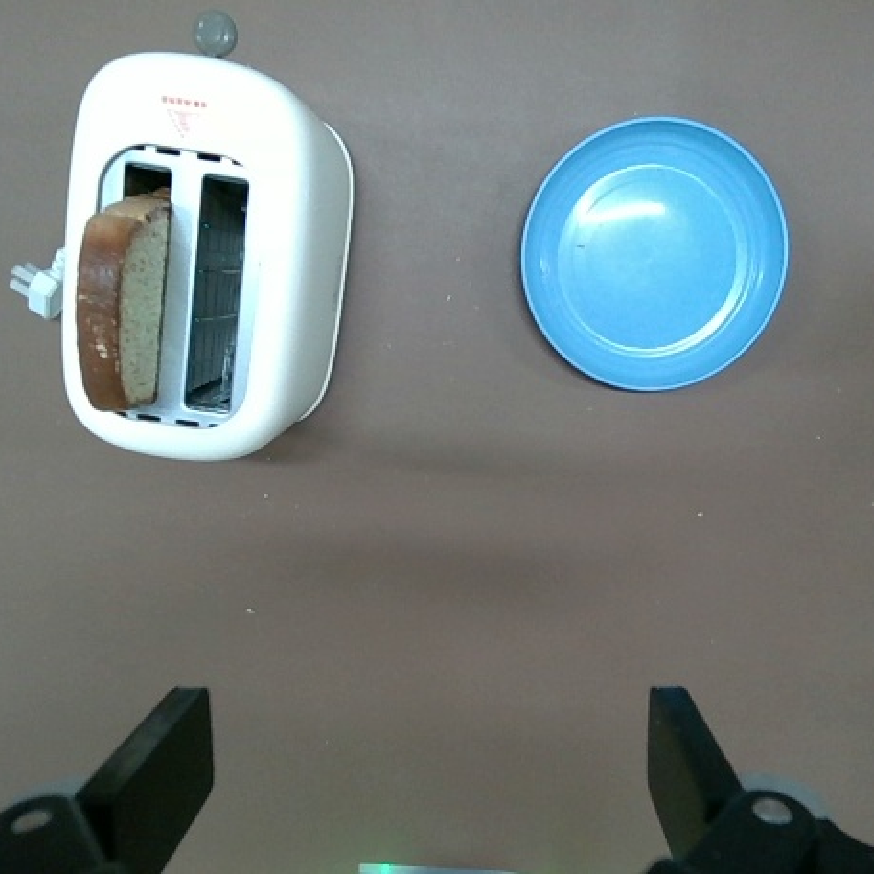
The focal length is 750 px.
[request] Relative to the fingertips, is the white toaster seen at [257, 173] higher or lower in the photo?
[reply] Higher
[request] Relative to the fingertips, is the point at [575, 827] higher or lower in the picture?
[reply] Lower
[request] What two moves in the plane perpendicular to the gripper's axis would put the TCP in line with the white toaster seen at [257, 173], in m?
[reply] Left by 0.109 metres, then up by 0.174 metres
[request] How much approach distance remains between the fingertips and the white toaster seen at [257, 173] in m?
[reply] 0.247 metres
